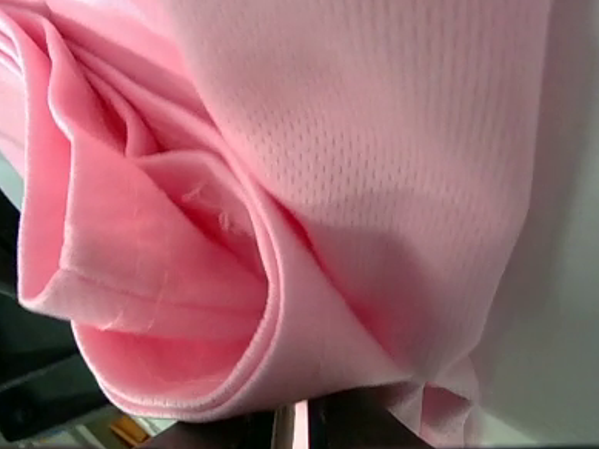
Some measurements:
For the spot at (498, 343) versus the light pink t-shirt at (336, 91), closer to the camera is the light pink t-shirt at (336, 91).
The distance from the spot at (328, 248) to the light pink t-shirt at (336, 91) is 2.6 cm.
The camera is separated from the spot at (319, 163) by 9.2 cm.
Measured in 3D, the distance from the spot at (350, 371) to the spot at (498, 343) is 2.9 cm.
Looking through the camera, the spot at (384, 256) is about 9.8 cm away.
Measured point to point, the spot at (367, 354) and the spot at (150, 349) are 4.2 cm apart.
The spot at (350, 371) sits 10.0 cm from the camera.
